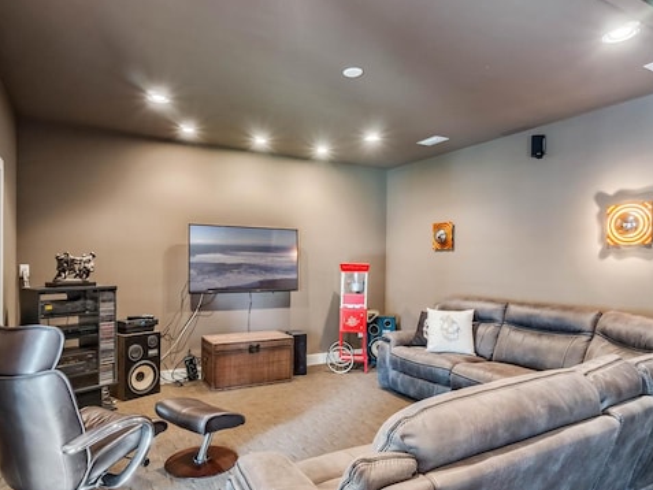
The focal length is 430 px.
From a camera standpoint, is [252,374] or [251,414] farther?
[252,374]

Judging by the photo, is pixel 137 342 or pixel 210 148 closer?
pixel 137 342

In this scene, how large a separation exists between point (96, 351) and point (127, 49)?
2564 mm

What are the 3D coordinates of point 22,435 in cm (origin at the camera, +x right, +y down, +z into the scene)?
(-143, 90, 199)

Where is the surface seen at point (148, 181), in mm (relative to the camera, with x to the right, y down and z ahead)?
(-2014, -717, 4886)

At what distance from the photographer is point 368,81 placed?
11.1 feet

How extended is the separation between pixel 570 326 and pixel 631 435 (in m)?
2.46

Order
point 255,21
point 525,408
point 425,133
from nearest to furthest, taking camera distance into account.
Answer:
point 525,408
point 255,21
point 425,133

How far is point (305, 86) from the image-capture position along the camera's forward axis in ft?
11.4

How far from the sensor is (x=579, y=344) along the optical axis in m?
3.76

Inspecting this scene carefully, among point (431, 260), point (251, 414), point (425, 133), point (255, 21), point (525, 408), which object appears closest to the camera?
point (525, 408)

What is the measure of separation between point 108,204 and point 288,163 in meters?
2.25

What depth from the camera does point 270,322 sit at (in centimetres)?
560

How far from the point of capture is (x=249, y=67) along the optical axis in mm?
3128

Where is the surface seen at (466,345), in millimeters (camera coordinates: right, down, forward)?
(1415, 1025, 4427)

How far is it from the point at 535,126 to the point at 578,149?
0.51 meters

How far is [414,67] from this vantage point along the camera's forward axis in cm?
314

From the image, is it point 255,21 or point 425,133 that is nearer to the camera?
point 255,21

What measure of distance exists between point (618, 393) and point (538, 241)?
313 centimetres

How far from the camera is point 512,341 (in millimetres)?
4210

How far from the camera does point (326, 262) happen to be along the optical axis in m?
6.05

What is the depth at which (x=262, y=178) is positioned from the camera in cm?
559

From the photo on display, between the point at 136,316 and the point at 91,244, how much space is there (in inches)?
35.7
